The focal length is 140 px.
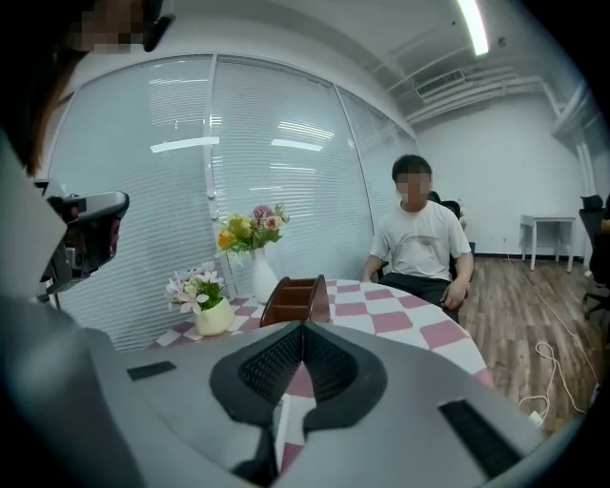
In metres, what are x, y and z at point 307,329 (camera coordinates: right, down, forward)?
(0.002, 0.058, 0.095)

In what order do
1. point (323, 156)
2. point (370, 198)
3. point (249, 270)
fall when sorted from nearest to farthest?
point (249, 270)
point (323, 156)
point (370, 198)

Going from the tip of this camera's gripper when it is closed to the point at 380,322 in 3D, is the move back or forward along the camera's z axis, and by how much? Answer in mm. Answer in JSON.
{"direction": "forward", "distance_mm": 182}

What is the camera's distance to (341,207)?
37.19 inches

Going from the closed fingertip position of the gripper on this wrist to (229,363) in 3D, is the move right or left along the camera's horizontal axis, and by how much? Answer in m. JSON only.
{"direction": "left", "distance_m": 0.027}

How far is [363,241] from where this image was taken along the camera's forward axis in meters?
1.061

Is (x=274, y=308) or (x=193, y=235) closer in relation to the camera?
(x=274, y=308)

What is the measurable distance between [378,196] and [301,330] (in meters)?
1.360

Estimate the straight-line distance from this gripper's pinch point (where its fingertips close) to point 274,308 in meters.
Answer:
0.202

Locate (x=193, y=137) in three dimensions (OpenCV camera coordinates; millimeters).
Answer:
(-525, -526, 483)

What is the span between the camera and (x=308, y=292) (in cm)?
30.2

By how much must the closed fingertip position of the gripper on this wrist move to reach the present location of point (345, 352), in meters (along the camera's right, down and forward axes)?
(0.028, -0.001, -0.045)

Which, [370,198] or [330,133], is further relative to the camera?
[370,198]

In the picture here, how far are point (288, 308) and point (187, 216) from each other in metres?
0.583

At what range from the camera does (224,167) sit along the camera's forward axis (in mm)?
581

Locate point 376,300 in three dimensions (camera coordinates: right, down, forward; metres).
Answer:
(0.211, 0.153, 0.382)

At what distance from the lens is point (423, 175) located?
53.7 centimetres

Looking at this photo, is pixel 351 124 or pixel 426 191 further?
pixel 351 124

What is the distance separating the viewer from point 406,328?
24.5 cm

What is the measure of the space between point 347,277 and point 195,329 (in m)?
0.897

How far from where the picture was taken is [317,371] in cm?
8.2

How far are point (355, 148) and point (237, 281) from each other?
1.306 m

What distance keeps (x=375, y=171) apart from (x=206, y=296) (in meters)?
1.484

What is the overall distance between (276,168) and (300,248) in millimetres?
460

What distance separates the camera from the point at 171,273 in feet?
1.565

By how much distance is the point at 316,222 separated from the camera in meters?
0.846

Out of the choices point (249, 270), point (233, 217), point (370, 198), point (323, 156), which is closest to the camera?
point (233, 217)
